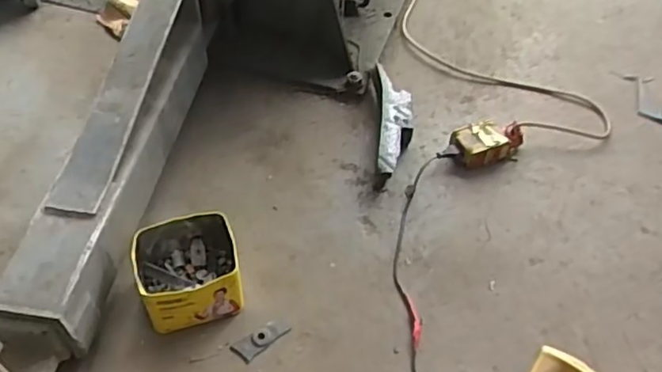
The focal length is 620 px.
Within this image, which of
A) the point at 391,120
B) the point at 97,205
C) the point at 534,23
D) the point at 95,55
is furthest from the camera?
the point at 534,23

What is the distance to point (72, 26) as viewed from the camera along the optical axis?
1.32m

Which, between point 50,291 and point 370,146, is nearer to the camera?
point 50,291

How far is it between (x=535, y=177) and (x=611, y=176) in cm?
14.9

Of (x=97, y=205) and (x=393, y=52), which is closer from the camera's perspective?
(x=97, y=205)

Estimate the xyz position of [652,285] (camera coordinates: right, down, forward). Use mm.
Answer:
(502, 155, 962)

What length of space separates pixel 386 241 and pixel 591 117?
52.1 centimetres

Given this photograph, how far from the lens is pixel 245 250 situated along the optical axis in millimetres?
952

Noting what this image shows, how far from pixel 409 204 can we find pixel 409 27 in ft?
1.71

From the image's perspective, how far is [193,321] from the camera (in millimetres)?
839

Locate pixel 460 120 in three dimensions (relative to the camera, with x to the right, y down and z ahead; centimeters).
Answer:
(24.5, -12.3, 116.2)

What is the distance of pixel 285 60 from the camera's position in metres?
1.21

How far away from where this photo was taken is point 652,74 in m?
1.30

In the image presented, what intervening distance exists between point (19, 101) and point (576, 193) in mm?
1024

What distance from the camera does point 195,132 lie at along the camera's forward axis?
1.09m

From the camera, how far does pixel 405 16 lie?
1.39 m

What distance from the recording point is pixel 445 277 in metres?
0.93

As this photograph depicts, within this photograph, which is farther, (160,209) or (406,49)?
(406,49)

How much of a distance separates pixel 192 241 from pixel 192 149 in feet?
0.71

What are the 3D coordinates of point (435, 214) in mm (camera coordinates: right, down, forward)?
(171, 47, 1008)

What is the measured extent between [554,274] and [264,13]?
715 mm

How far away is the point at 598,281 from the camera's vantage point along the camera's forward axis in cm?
94.1

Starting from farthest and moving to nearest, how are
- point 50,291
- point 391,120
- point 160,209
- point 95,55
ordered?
point 95,55
point 391,120
point 160,209
point 50,291
